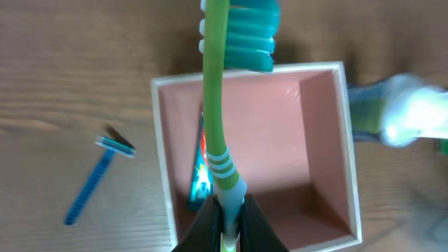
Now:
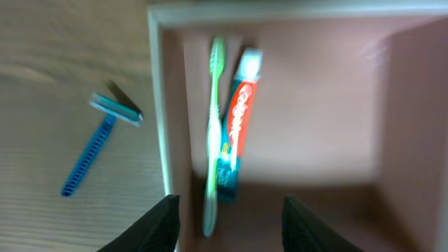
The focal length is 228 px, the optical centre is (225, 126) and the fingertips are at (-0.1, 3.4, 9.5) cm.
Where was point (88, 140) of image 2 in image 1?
[89, 174]
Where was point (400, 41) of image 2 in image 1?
[305, 85]
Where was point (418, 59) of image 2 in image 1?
[315, 96]
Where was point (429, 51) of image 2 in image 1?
[319, 91]
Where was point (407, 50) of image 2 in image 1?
[309, 90]
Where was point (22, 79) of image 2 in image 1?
[30, 129]
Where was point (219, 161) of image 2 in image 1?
[197, 178]
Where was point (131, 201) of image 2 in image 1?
[125, 223]
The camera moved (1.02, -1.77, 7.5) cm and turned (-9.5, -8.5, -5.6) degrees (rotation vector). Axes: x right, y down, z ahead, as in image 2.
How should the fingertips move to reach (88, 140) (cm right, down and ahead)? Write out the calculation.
Same point in image 1: (89, 174)
Lens distortion: small
With the camera's turn undone = (89, 174) rotated by (9.5, 8.5, 5.6) degrees = (131, 123)
Disparity in x = 131 − 88 = 43 px
Pixels from centre = 131 − 225 = -94 px
Depth = (focal length × move right − pixels from centre × move ahead) ÷ disparity = (228 × 1.02 − (-94) × 7.5) ÷ 43 = (232.56 − (-705)) ÷ 43 = 937.56 ÷ 43 = 21.8 cm
Right of the camera ≈ -13.3 cm
Down from the camera ≈ 1.4 cm
Offset = (right, down, depth) − fingertips = (-13.3, 1.4, 21.8) − (-0.1, 3.4, 9.5) = (-13.2, -2.0, 12.3) cm
Would closing now pinch that exact spot? no
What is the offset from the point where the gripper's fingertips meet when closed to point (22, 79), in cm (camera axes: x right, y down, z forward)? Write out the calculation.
Same point in image 1: (30, 129)
Lens distortion: small
With the camera's turn undone = (30, 129) rotated by (9.5, 8.5, 5.6) degrees = (82, 77)
Disparity in x = 82 − 22 = 60 px
Pixels from centre = 82 − 225 = -143 px
Depth = (focal length × move right − pixels from centre × move ahead) ÷ disparity = (228 × 1.02 − (-143) × 7.5) ÷ 60 = (232.56 − (-1072.5)) ÷ 60 = 1305.06 ÷ 60 = 21.8 cm
Right of the camera ≈ -19.7 cm
Down from the camera ≈ -4.5 cm
Offset = (right, down, depth) − fingertips = (-19.7, -4.5, 21.8) − (-0.1, 3.4, 9.5) = (-19.6, -7.9, 12.3) cm
Would closing now pinch that exact spot? no
